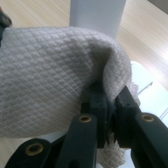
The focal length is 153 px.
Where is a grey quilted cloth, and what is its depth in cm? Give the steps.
Location: (43, 92)
Opposite edges: (52, 27), (53, 132)
Span in pixels = sqrt((53 - 52)^2 + (132 - 27)^2) = 105 px
Actual span ≈ 6.0 cm
Depth = focal length * actual span / span in pixels = 153 * 6.0 / 105 = 8.7 cm
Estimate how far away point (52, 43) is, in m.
0.077
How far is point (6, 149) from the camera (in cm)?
12.6
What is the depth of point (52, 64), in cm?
7.8
